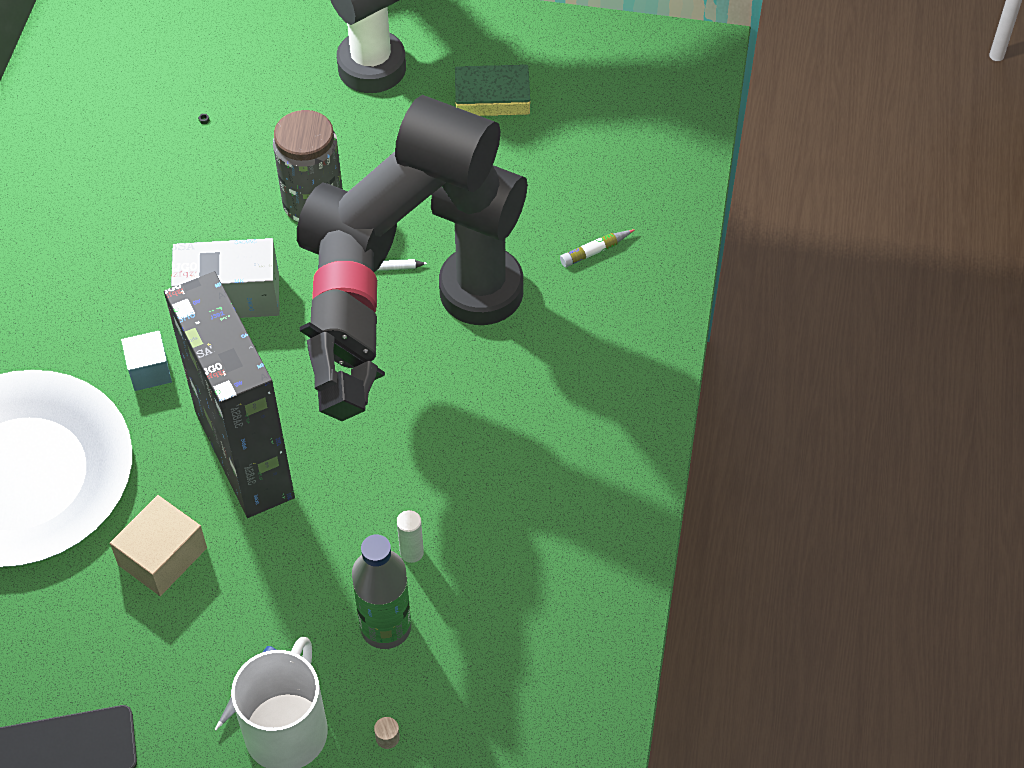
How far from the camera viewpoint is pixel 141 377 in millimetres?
2170

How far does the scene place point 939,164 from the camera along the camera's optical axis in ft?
11.05

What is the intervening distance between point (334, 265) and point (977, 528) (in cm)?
138.6

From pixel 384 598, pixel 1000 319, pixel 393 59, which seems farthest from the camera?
pixel 1000 319

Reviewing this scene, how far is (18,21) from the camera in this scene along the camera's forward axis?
98.38 inches

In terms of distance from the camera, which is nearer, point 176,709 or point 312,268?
point 176,709

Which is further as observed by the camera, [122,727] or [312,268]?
[312,268]

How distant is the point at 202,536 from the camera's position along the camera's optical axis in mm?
2044

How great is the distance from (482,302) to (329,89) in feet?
1.43

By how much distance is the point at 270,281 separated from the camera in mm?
2191

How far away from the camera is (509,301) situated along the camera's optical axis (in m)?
2.22

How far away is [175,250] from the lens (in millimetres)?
2215

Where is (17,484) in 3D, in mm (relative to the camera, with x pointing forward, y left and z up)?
(2111, 569, -116)

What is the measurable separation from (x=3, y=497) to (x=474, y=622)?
56.3cm

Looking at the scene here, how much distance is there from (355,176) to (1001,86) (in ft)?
5.27

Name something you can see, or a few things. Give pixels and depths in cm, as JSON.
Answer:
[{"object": "cylinder", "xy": [387, 732], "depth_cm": 192.0}]

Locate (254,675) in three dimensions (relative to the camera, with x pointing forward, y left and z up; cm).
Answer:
(190.2, 26.7, -30.2)

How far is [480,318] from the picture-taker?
7.302 feet
